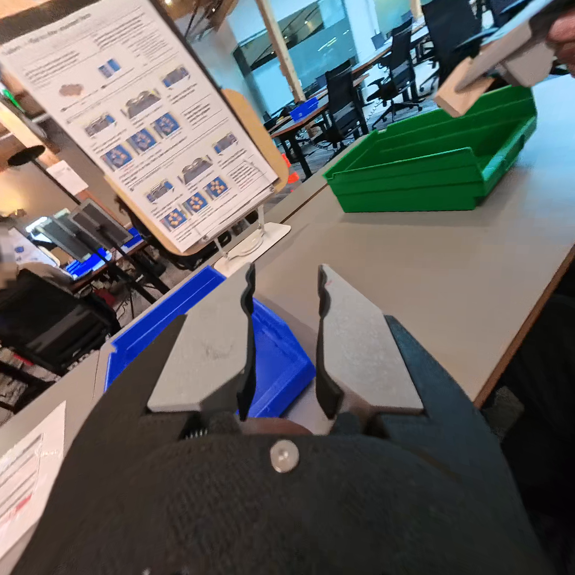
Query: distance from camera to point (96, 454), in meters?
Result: 0.053
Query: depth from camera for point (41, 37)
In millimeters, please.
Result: 420
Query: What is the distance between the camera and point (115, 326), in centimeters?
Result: 206.1
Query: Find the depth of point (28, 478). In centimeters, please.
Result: 42.1
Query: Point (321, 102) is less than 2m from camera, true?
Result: No
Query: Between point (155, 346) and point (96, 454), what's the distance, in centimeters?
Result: 3.2
